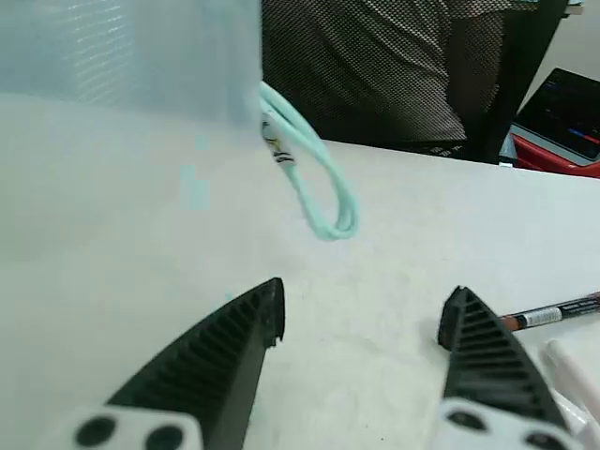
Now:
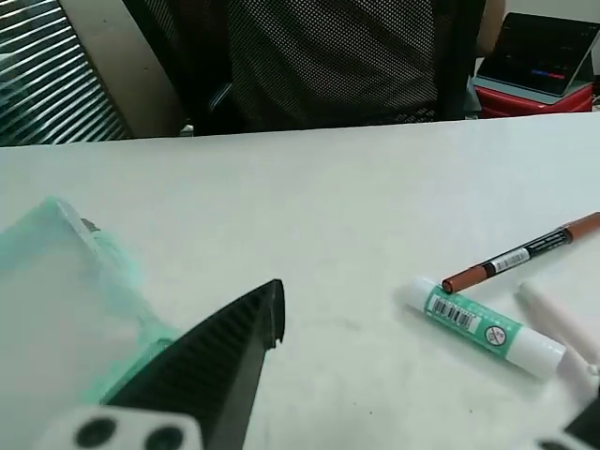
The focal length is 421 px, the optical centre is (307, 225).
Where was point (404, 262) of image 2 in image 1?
[434, 295]
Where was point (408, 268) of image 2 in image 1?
[437, 302]
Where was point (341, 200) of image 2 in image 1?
[378, 219]
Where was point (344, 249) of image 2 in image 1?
[375, 270]
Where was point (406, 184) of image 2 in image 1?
[445, 217]
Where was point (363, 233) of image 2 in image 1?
[396, 258]
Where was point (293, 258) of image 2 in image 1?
[323, 267]
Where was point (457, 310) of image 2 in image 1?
hidden
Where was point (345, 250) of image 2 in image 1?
[376, 271]
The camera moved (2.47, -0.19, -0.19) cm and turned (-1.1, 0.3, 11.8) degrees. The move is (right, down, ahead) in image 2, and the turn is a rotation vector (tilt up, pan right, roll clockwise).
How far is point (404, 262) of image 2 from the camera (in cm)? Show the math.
In image 1: (434, 295)
Lens distortion: small
With the camera's turn undone = (434, 295) rotated by (1.1, -0.3, -11.8) degrees = (442, 260)
Parallax in x = 442 - 404 = 38 px
Pixels from centre = 442 - 307 = 135 px
Depth = (focal length * move right - pixels from centre * move ahead) / parallax = (421 * 2.47 - 135 * (-0.19)) / 38 = (1039.87 - (-25.65)) / 38 = 1065.52 / 38 = 28.0 cm
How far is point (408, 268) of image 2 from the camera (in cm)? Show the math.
In image 1: (437, 302)
Lens distortion: small
With the camera's turn undone = (437, 302) rotated by (1.1, -0.3, -11.8) degrees = (446, 266)
Parallax in x = 446 - 408 = 38 px
Pixels from centre = 446 - 307 = 139 px
Depth = (focal length * move right - pixels from centre * move ahead) / parallax = (421 * 2.47 - 139 * (-0.19)) / 38 = (1039.87 - (-26.41)) / 38 = 1066.28 / 38 = 28.1 cm
